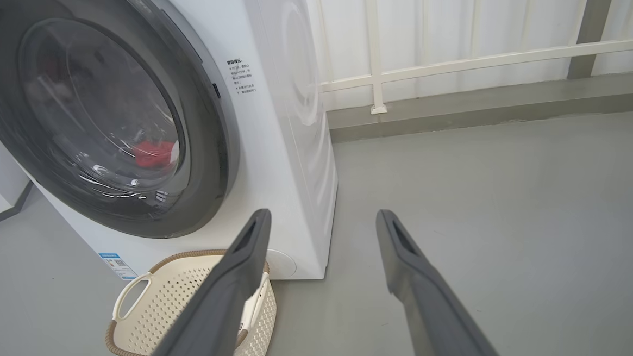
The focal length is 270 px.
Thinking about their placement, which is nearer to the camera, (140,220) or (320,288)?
(140,220)

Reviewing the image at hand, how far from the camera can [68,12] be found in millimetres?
340

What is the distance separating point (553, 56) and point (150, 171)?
4.795ft

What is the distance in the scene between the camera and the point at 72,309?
712mm

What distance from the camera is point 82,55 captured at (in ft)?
1.563

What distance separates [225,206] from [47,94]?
14.86 inches

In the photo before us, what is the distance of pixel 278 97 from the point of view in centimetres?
42.4

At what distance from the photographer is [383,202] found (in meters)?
0.848

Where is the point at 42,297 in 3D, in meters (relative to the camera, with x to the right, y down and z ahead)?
(-0.866, 0.375, 0.776)

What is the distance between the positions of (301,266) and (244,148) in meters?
0.302

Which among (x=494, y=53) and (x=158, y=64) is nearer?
(x=158, y=64)

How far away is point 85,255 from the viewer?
0.917 metres

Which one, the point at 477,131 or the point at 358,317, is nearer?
the point at 358,317

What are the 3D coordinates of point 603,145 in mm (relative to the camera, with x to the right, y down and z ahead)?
(943, -107, 855)

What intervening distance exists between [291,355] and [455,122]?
1074 mm

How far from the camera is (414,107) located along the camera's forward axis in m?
1.250

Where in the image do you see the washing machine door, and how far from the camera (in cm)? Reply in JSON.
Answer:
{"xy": [206, 158], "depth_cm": 40.6}

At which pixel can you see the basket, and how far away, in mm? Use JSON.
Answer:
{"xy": [173, 299], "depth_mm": 606}

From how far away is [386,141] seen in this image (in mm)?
1191
